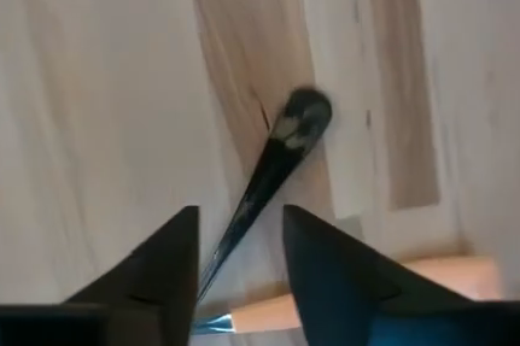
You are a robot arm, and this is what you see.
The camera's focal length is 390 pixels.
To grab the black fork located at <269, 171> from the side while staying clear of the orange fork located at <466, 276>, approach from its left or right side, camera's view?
Left.
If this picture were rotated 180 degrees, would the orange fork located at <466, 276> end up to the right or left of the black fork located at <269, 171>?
Left.
